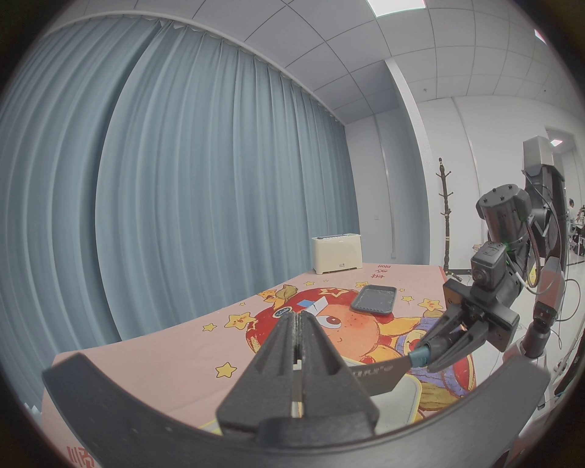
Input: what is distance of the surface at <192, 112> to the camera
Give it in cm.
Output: It's 73.9 cm away.
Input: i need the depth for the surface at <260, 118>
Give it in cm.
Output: Roughly 116.3 cm.
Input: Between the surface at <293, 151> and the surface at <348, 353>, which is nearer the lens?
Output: Going with the surface at <348, 353>.
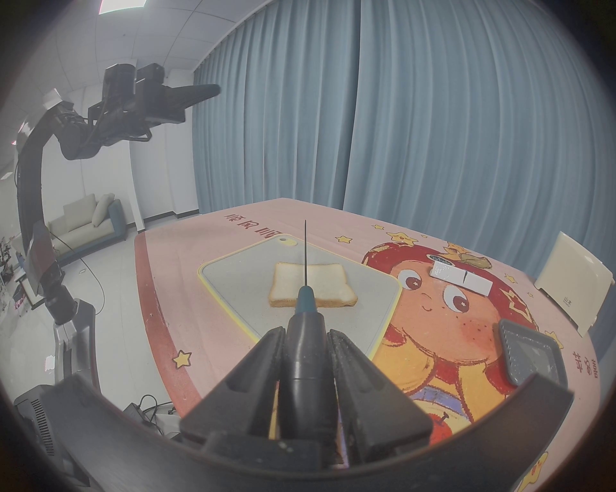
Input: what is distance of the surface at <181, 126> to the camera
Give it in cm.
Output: It's 211.2 cm away.
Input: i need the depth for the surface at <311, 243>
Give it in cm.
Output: Roughly 32.5 cm.
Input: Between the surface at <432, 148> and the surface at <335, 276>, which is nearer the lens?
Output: Going with the surface at <335, 276>.
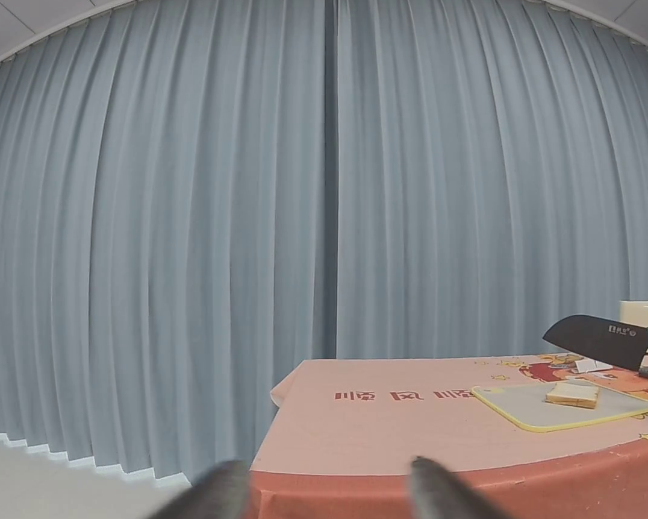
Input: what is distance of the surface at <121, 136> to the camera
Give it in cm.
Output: It's 142.0 cm away.
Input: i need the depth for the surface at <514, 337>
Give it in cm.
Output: Roughly 122.0 cm.
